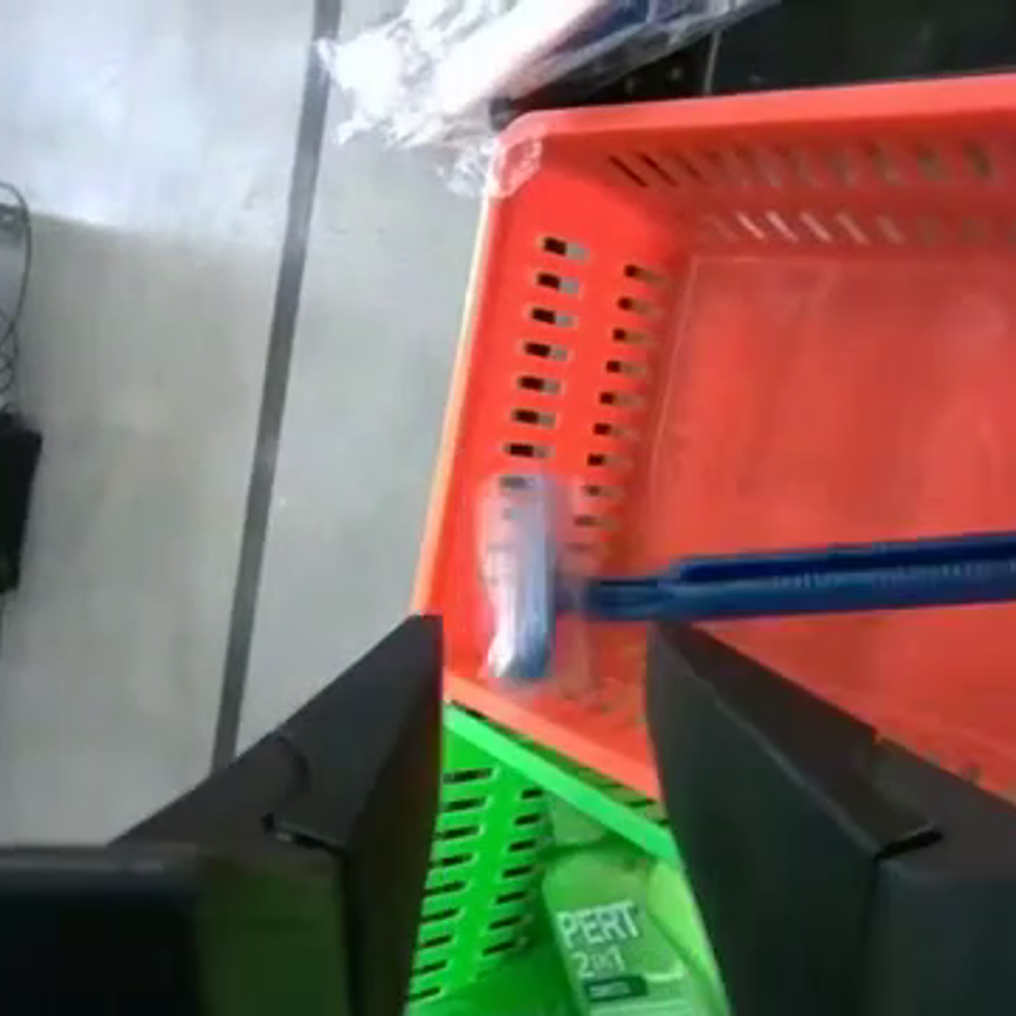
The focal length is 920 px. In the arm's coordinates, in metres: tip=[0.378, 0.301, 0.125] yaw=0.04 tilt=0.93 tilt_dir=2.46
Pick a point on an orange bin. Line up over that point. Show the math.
Orange bin: at (890, 311)
Going straight down, the gripper lands at: (875, 687)
Offset right in the picture ≈ 0.013 m
Offset up in the picture ≈ 0.071 m
Picture right, in the arm's axes = (cos(yaw), sin(yaw)) = (cos(0.04), sin(0.04)) = (0.999, 0.040)
Picture up, in the arm's axes = (-sin(yaw), cos(yaw)) = (-0.040, 0.999)
Move = offset right * picture right + offset up * picture up = 0.013 * (0.999, 0.040) + 0.071 * (-0.040, 0.999) = (0.010, 0.071) m
Goal = tip + move = (0.378, 0.301) + (0.010, 0.071) = (0.388, 0.372) m
Length of the move = sqrt(0.010^2 + 0.071^2) = 0.072 m
Lined up to begin with (within 0.02 m)? 0.072 >= 0.02, so no
